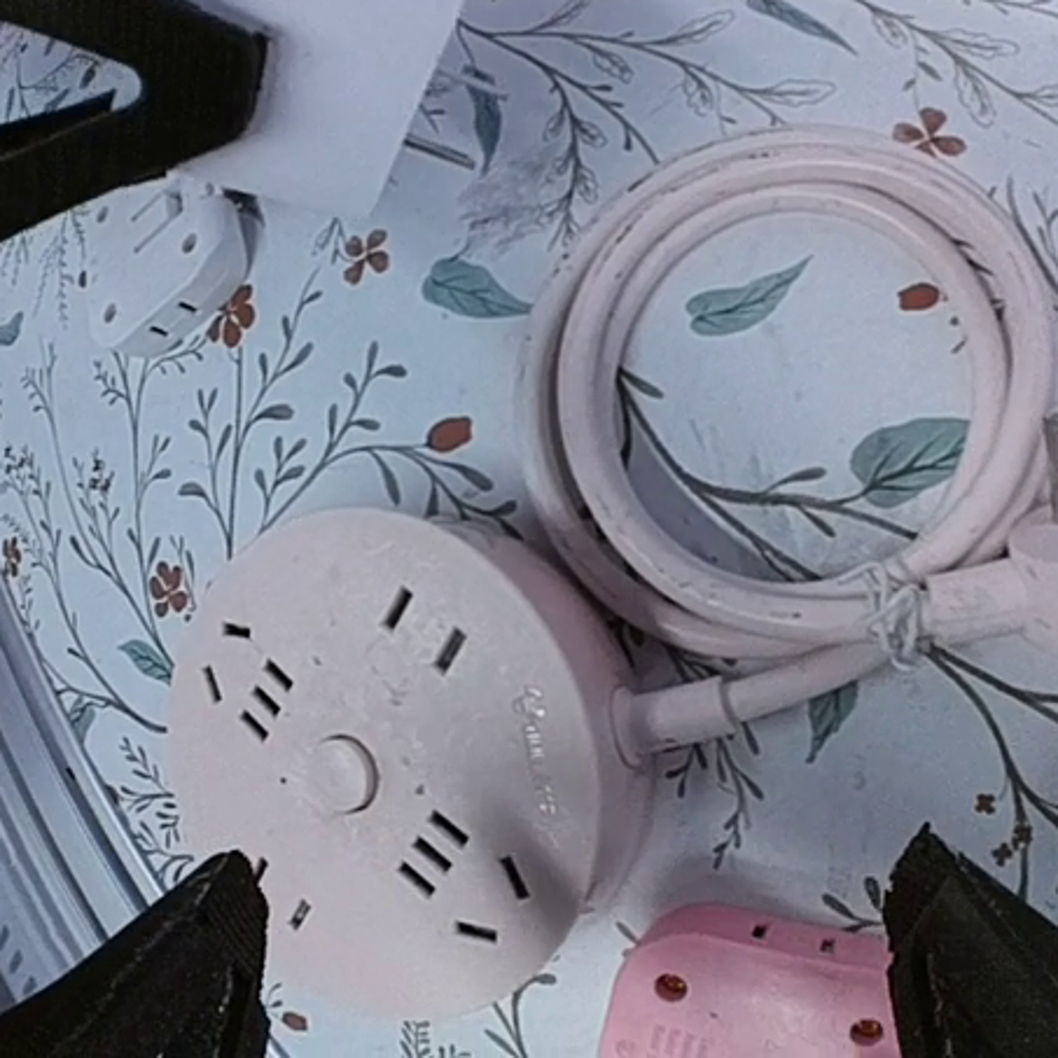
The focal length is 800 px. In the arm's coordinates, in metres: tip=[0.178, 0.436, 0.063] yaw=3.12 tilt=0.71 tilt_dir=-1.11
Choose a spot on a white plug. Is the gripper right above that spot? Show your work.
White plug: pixel (318, 78)
Going straight down, the gripper lands at: (679, 811)
Error right in the image ~ -0.023 m
Error up in the image ~ 0.108 m
Image right, in the arm's axes = (cos(yaw), sin(yaw)) = (cos(3.12), sin(3.12)) = (-1.000, 0.022)
Image up, in the arm's axes = (-sin(yaw), cos(yaw)) = (-0.022, -1.000)
Move = error right * image right + error up * image up = -0.023 * (-1.000, 0.022) + 0.108 * (-0.022, -1.000) = (0.021, -0.109) m
Target = tip + move = (0.178, 0.436) + (0.021, -0.109) = (0.199, 0.327) m
Length of the move = sqrt(0.021**2 + (-0.109)**2) = 0.111 m
Lined up (within 0.02 m)? 0.111 >= 0.02, so no
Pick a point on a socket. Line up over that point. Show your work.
Socket: pixel (400, 778)
Going straight down, the gripper lands at: (679, 811)
Error right in the image ~ -0.041 m
Error up in the image ~ 0.009 m
Image right, in the arm's axes = (cos(yaw), sin(yaw)) = (cos(3.12), sin(3.12)) = (-1.000, 0.022)
Image up, in the arm's axes = (-sin(yaw), cos(yaw)) = (-0.022, -1.000)
Move = error right * image right + error up * image up = -0.041 * (-1.000, 0.022) + 0.009 * (-0.022, -1.000) = (0.041, -0.010) m
Target = tip + move = (0.178, 0.436) + (0.041, -0.010) = (0.219, 0.426) m
Length of the move = sqrt(0.041**2 + (-0.010)**2) = 0.042 m
Lined up already (within 0.02 m)? 0.042 >= 0.02, so no
